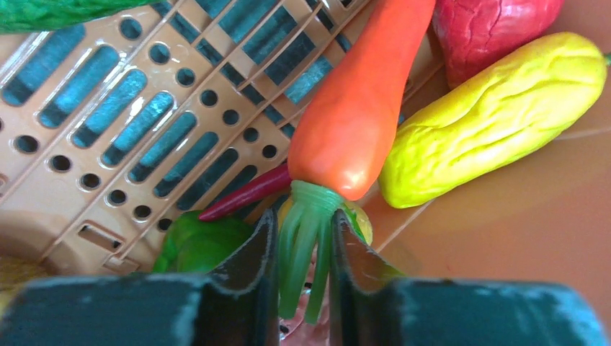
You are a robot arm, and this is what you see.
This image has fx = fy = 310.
Query: 0.1m — is the surface at [171, 172] closer than that to the camera?
Result: no
Query: Distance, the dark red chilli at [246, 193] to the surface at [36, 147]? Report lengths in m. Roughly is fine. Just the number.
Result: 0.11
Query: Going by depth from the camera, is the surface at [36, 147] the nearer one relative to the orange carrot at [356, 108]?
Result: no
Query: Not the pixel distance, the real one: how far is the yellow gourd at [490, 119] from the surface at [302, 239]? Report lengths in m. Roughly is fine. Just the number.
Result: 0.11
Query: What is the distance between the camera and the dark red chilli at [246, 193]? Report lengths in m. Roughly is fine. Just the number.
Result: 0.18
Query: In this picture, how far from the camera is the yellow gourd at [490, 119]? Report lengths in m. Roughly is fine. Just the number.
Result: 0.15
Query: Report the depth value at the surface at [547, 239]. Report lengths in m. Roughly is fine. Just the number.
Result: 0.14
Query: At what distance from the camera does the surface at [302, 239] appear? Report lengths in m. Roughly is fine. Just the number.
Result: 0.11
